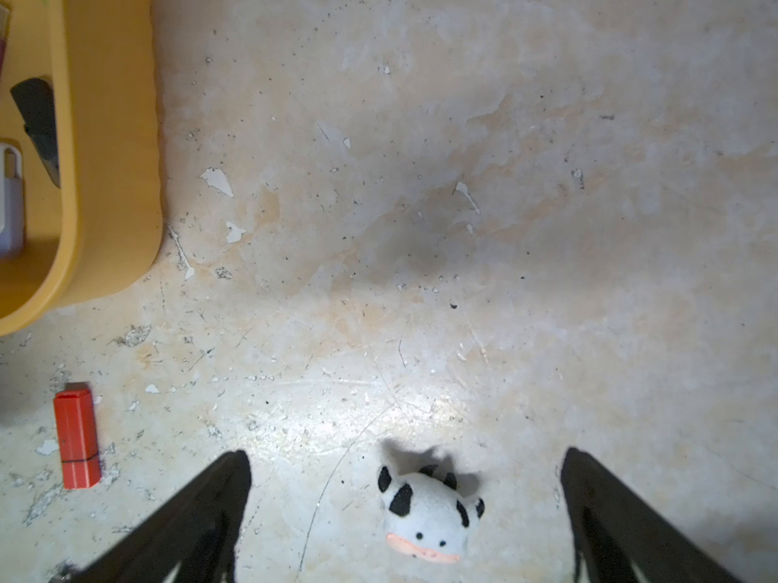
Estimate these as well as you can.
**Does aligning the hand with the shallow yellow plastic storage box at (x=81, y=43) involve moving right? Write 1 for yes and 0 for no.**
0

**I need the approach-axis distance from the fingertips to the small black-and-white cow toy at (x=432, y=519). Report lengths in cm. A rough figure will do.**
4 centimetres forward.

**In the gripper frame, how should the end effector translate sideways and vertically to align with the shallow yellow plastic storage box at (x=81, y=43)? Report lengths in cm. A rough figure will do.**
The sideways and vertical offset from the gripper's axis to the shallow yellow plastic storage box at (x=81, y=43) is 12 centimetres left and 11 centimetres up.

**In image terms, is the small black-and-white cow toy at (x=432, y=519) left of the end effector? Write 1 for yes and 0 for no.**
0

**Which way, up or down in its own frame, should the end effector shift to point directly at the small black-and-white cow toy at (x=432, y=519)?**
In the end effector's frame, the vertical direction toward the small black-and-white cow toy at (x=432, y=519) is down.

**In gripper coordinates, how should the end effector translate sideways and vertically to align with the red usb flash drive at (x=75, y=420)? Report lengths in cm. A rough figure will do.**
The in-plane displacement from the gripper axis to the red usb flash drive at (x=75, y=420) amounts to 19 centimetres left and 6 centimetres down.

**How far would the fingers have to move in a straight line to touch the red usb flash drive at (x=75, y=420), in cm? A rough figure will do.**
Roughly 21 centimetres.

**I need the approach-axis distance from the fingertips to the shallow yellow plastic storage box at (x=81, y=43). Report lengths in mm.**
The shallow yellow plastic storage box at (x=81, y=43): 91 millimetres.

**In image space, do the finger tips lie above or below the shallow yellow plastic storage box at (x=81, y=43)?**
In the picture, the finger tips are below the shallow yellow plastic storage box at (x=81, y=43).

